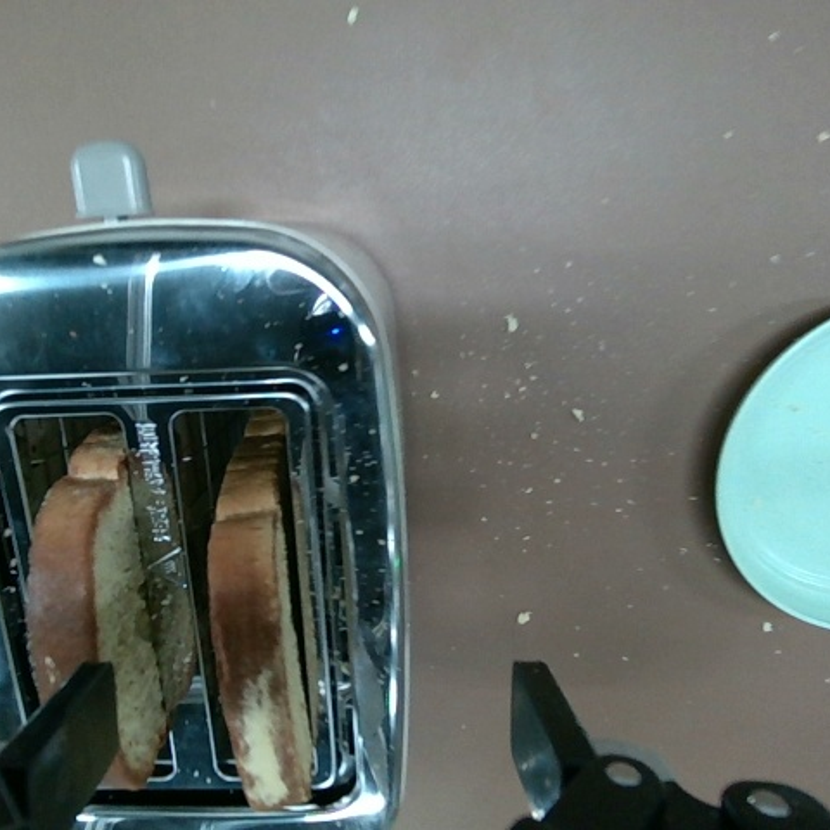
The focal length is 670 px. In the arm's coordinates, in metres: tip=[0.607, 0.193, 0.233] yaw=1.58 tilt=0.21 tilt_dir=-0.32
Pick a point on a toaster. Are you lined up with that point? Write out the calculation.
Toaster: pixel (146, 287)
Spot straight below the gripper: (337, 566)
Offset right in the picture ≈ -0.053 m
Offset up in the picture ≈ 0.090 m
Picture right, in the arm's axes = (cos(yaw), sin(yaw)) = (cos(1.58), sin(1.58)) = (-0.009, 1.000)
Picture up, in the arm's axes = (-sin(yaw), cos(yaw)) = (-1.000, -0.009)
Move = offset right * picture right + offset up * picture up = -0.053 * (-0.009, 1.000) + 0.090 * (-1.000, -0.009) = (-0.090, -0.054) m
New position = tip + move = (0.607, 0.193) + (-0.090, -0.054) = (0.517, 0.139) m
Distance to move = sqrt((-0.090)^2 + (-0.054)^2) = 0.105 m
Lined up (within 0.02 m)? 0.105 >= 0.02, so no
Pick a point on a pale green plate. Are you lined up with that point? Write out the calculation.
Pale green plate: pixel (829, 469)
Spot straight below the gripper: (337, 566)
Offset right in the picture ≈ 0.265 m
Offset up in the picture ≈ -0.032 m (as if seen from straight overhead; perspective puts the point's pixel above the landing spot)
Picture right, in the arm's axes = (cos(yaw), sin(yaw)) = (cos(1.58), sin(1.58)) = (-0.009, 1.000)
Picture up, in the arm's axes = (-sin(yaw), cos(yaw)) = (-1.000, -0.009)
Move = offset right * picture right + offset up * picture up = 0.265 * (-0.009, 1.000) + (-0.032) * (-1.000, -0.009) = (0.030, 0.265) m
New position = tip + move = (0.607, 0.193) + (0.030, 0.265) = (0.637, 0.458) m
Distance to move = sqrt(0.030^2 + 0.265^2) = 0.267 m
Lined up (within 0.02 m)? 0.267 >= 0.02, so no
